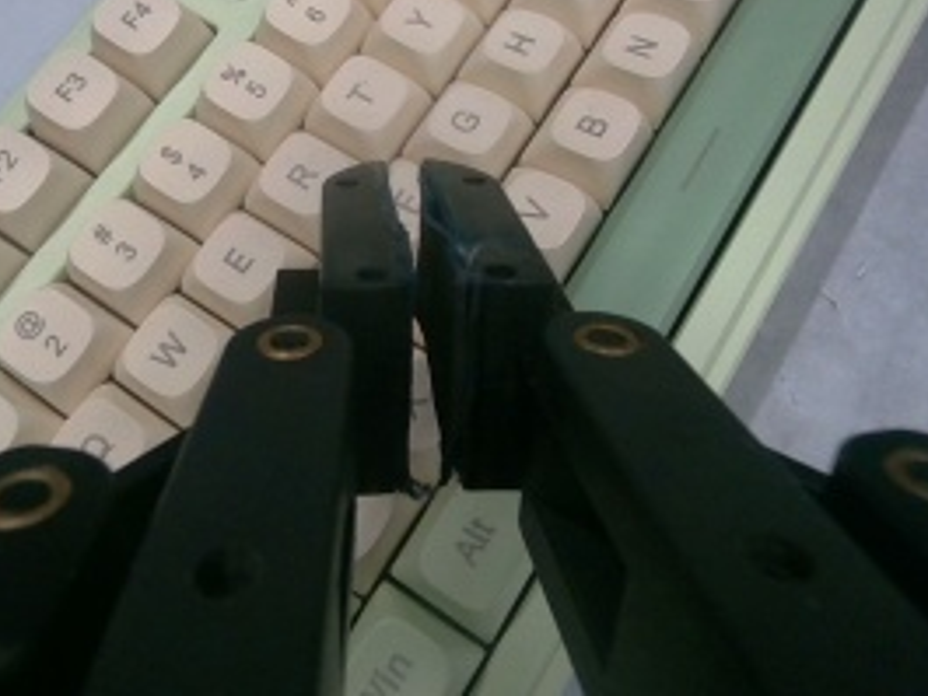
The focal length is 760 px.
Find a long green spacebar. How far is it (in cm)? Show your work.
Location: (646, 264)
Endpoints: (684, 96), (771, 148)
Apparent size = √((771 − 684)² + (148 − 96)²) = 101 px
Real size ≈ 1.7 cm
Distance from the camera = focal length × real size / apparent size = 760 × 1.7 / 101 = 12.8 cm
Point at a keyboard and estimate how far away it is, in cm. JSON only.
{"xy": [607, 26], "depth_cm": 14.2}
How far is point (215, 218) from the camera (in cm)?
13.5
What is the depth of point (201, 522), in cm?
5.6
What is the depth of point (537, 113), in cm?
13.7
